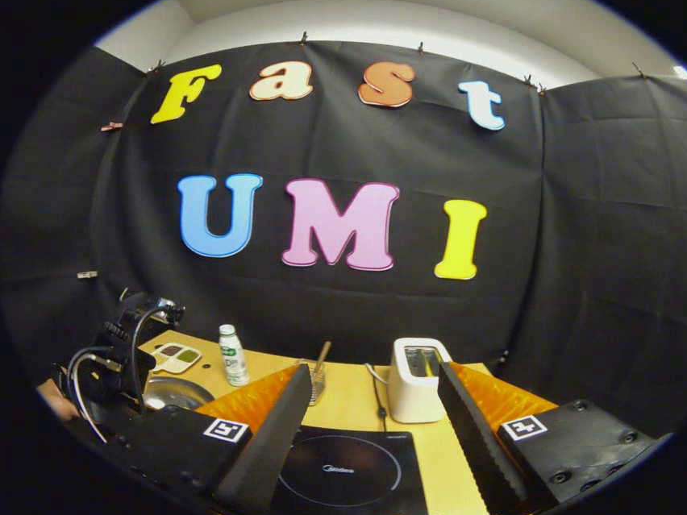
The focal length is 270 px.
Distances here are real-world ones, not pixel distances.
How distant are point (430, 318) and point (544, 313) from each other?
19.69 inches

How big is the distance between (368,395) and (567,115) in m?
1.55

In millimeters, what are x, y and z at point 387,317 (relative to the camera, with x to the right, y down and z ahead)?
(156, 247, 913)

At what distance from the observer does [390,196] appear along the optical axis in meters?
0.87

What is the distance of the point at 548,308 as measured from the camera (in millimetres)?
793

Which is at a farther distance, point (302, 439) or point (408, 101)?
point (408, 101)

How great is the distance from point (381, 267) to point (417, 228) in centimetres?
19.9

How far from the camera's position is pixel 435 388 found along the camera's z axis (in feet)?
1.44

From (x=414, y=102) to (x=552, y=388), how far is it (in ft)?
4.69

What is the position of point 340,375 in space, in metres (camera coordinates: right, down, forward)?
(-0.018, 0.403, 0.716)

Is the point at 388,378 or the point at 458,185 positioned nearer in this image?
the point at 388,378

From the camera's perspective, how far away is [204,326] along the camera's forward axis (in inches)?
35.98

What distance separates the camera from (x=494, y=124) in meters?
0.85

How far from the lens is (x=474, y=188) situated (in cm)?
86.8

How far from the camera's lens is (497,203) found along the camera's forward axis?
0.87 m

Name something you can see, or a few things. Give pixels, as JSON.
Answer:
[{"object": "cooktop", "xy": [340, 471]}, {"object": "pot", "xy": [176, 393]}]

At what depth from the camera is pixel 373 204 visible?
87.5 centimetres
